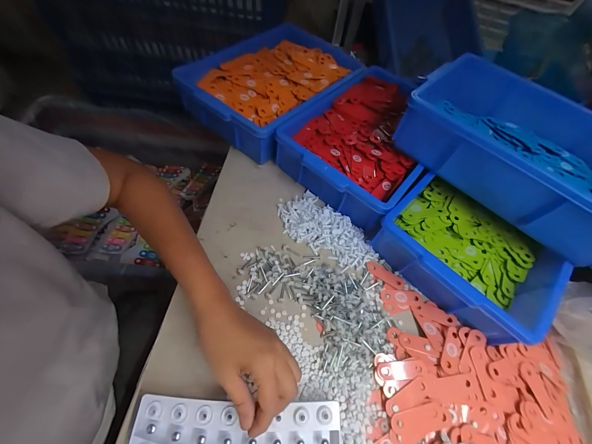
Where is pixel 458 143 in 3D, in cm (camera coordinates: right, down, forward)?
(23.4, -11.3, 36.9)

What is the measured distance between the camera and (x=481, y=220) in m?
0.46

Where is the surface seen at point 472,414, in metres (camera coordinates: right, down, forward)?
(0.235, 0.256, 0.341)

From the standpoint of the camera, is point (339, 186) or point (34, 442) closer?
point (34, 442)

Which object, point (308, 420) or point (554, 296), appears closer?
point (308, 420)

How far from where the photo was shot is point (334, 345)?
14.60 inches

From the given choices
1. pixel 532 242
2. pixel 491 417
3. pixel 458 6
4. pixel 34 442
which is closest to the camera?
pixel 34 442

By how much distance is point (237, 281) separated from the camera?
0.40 meters

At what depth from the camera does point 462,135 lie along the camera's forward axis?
14.16 inches

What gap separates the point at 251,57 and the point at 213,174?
0.59 m

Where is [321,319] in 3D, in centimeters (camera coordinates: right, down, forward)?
(3.9, 14.6, 38.2)

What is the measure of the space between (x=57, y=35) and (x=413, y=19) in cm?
121.6

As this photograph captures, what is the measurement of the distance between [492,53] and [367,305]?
0.83 m

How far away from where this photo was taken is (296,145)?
0.44 meters

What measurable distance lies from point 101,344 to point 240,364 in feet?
0.72

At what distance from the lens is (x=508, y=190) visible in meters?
0.38

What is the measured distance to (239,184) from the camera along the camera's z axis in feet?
1.66

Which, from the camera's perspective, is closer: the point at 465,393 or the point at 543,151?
the point at 465,393

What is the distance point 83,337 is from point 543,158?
2.472 feet

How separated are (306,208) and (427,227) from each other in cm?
21.7

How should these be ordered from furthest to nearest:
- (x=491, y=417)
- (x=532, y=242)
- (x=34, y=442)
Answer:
(x=532, y=242)
(x=491, y=417)
(x=34, y=442)

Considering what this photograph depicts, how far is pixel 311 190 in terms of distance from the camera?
0.51m

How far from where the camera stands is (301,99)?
52.1cm
